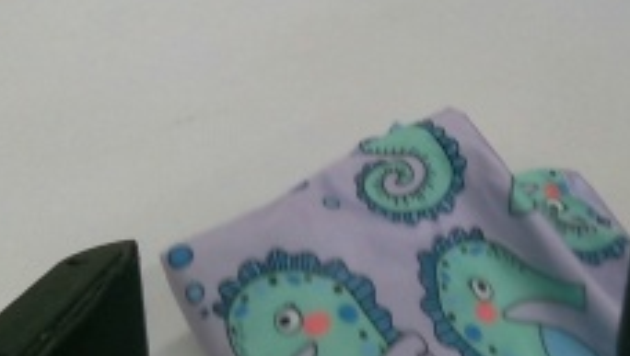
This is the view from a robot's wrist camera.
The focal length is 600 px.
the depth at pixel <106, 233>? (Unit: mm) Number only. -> 251
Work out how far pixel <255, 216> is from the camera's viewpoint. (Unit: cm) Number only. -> 20.6
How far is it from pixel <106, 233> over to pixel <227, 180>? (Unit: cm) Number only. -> 5.8
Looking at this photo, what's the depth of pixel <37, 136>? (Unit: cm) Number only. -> 29.3
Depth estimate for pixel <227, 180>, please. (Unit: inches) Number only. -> 10.8
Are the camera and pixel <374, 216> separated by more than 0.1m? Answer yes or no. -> yes
